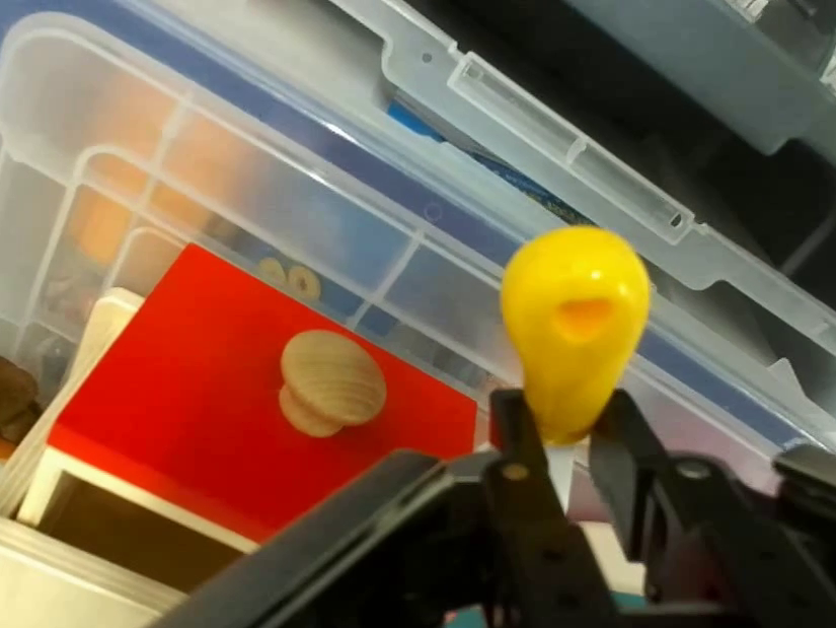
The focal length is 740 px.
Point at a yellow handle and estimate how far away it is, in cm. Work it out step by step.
Position in the image: (575, 287)
Endpoints: (517, 349), (648, 313)
Apparent size = √((648 - 517)² + (349 - 313)²) = 136 px
True size ≈ 2.7 cm
Depth = focal length × true size / apparent size = 740 × 2.7 / 136 = 14.7 cm
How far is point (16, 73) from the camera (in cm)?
22.6
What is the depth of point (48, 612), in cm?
19.7
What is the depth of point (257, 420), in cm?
20.7
